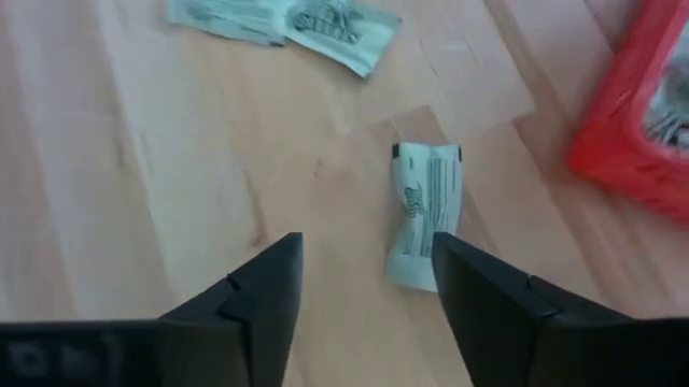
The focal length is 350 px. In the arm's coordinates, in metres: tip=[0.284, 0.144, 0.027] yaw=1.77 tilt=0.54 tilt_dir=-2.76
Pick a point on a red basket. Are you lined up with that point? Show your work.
Red basket: at (637, 167)
Going straight down, the gripper lands at: (378, 252)
Gap right in the picture ~ 0.082 m
Gap up in the picture ~ 0.026 m
Picture right, in the arm's axes = (cos(yaw), sin(yaw)) = (cos(1.77), sin(1.77)) = (-0.198, 0.980)
Picture up, in the arm's axes = (-sin(yaw), cos(yaw)) = (-0.980, -0.198)
Move = gap right * picture right + gap up * picture up = 0.082 * (-0.198, 0.980) + 0.026 * (-0.980, -0.198) = (-0.042, 0.075) m
Goal = tip + move = (0.284, 0.144) + (-0.042, 0.075) = (0.242, 0.219) m
Distance to move = sqrt((-0.042)**2 + 0.075**2) = 0.086 m
Lined up (within 0.02 m)? 0.086 >= 0.02, so no
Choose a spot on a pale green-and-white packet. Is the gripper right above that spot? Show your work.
Pale green-and-white packet: at (426, 166)
Going straight down, the gripper lands at: (378, 252)
Gap right in the picture ~ 0.020 m
Gap up in the picture ~ 0.036 m
Picture right, in the arm's axes = (cos(yaw), sin(yaw)) = (cos(1.77), sin(1.77)) = (-0.198, 0.980)
Picture up, in the arm's axes = (-sin(yaw), cos(yaw)) = (-0.980, -0.198)
Move = gap right * picture right + gap up * picture up = 0.020 * (-0.198, 0.980) + 0.036 * (-0.980, -0.198) = (-0.039, 0.012) m
Goal = tip + move = (0.284, 0.144) + (-0.039, 0.012) = (0.245, 0.156) m
Distance to move = sqrt((-0.039)**2 + 0.012**2) = 0.041 m
Lined up (within 0.02 m)? 0.041 >= 0.02, so no
